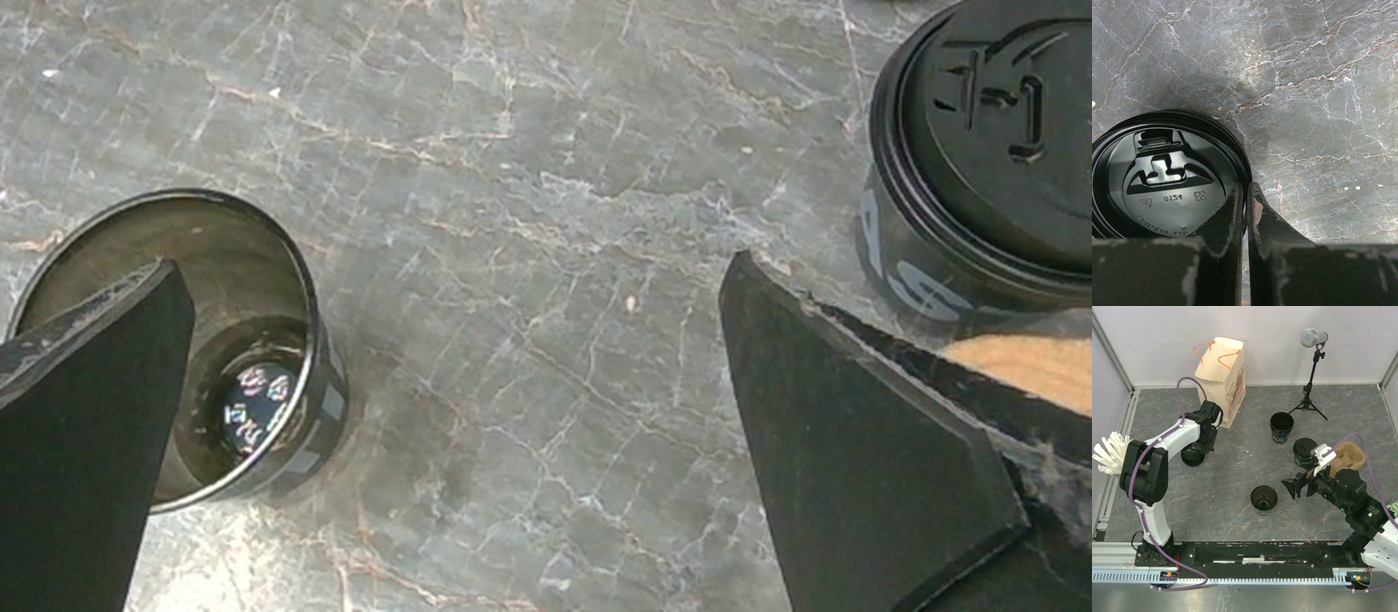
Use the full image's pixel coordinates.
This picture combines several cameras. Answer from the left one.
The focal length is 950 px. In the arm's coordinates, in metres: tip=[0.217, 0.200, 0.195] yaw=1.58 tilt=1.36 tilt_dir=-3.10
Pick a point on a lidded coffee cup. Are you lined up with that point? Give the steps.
Lidded coffee cup: pixel (1062, 162)
Where the gripper would land, going straight down: (532, 476)
Gap right in the image ~ 0.140 m
Gap up in the image ~ 0.056 m
Image right, in the arm's axes = (cos(yaw), sin(yaw)) = (cos(1.58), sin(1.58)) = (-0.009, 1.000)
Image up, in the arm's axes = (-sin(yaw), cos(yaw)) = (-1.000, -0.009)
Move = gap right * image right + gap up * image up = 0.140 * (-0.009, 1.000) + 0.056 * (-1.000, -0.009) = (-0.057, 0.139) m
New position = tip + move = (0.217, 0.200) + (-0.057, 0.139) = (0.160, 0.339) m
Distance to move = sqrt((-0.057)**2 + 0.139**2) = 0.150 m
Lined up (within 0.02 m)? 0.150 >= 0.02, so no
